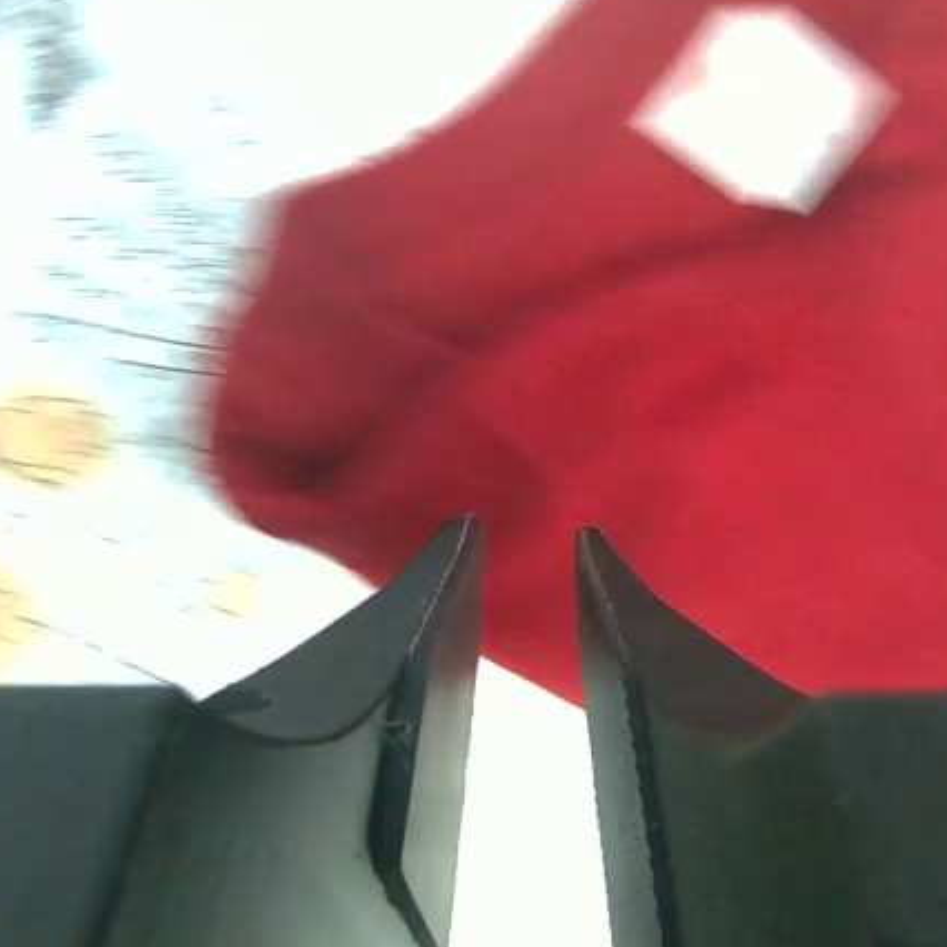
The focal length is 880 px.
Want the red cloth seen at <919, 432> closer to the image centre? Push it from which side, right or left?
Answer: right
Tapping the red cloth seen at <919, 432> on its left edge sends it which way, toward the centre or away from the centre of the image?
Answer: away from the centre
